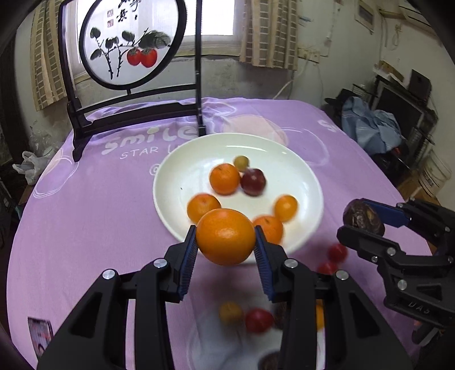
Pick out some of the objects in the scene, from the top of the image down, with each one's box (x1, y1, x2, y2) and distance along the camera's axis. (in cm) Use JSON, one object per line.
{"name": "red cherry tomato", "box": [127, 47, 141, 66], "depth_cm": 25.8}
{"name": "red cherry tomato", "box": [141, 48, 158, 68], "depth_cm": 26.2}
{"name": "white plate", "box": [153, 133, 323, 254], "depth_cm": 28.6}
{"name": "red cherry tomato", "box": [317, 261, 338, 275], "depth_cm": 17.1}
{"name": "red cherry tomato", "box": [245, 308, 274, 334], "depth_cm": 13.5}

